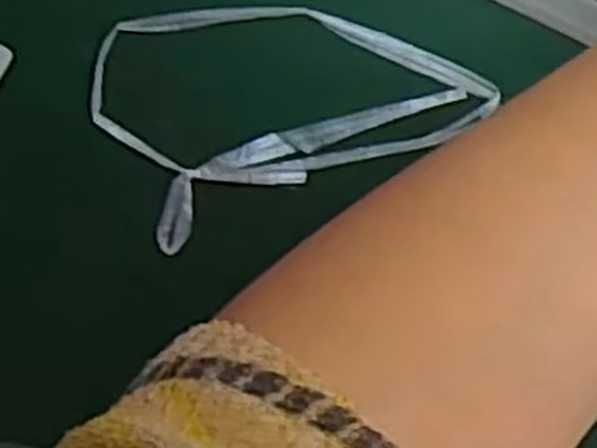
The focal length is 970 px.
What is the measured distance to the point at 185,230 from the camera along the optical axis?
1.461ft

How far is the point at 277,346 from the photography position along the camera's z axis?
238 mm

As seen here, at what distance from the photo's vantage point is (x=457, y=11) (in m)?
0.428

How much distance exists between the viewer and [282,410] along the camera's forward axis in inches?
9.08

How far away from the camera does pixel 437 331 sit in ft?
0.763

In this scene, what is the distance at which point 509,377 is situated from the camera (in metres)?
0.237

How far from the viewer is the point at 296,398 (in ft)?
0.757

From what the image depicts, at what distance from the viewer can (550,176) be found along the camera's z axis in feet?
0.788
